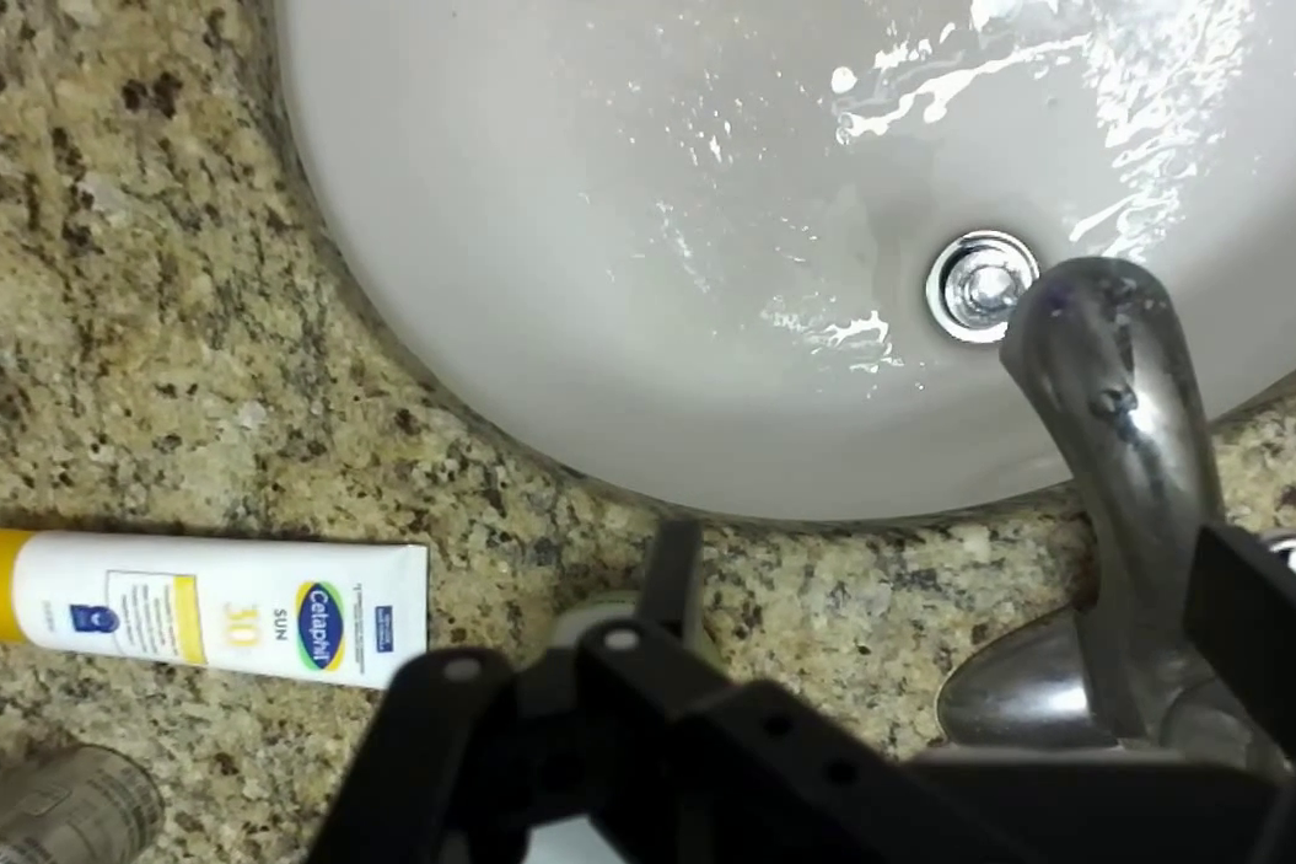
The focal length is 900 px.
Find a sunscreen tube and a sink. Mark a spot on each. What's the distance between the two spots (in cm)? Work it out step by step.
Sunscreen tube: at (248, 608), depth ≈ 30.8 cm
Sink: at (549, 247), depth ≈ 29.3 cm
Gap in the image plane ≈ 16.0 cm
Depth gap = 30.8 − 29.3 = 1.5 cm
Total distance = √(gap in the image plane² + depth gap²) = √(16.0² + 1.5²) = 16.1 cm
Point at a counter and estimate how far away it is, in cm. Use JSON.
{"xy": [206, 406], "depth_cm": 30.6}
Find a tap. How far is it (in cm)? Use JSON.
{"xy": [1133, 444], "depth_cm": 21.0}
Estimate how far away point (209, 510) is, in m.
0.317
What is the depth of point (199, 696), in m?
0.338
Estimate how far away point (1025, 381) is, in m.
0.219
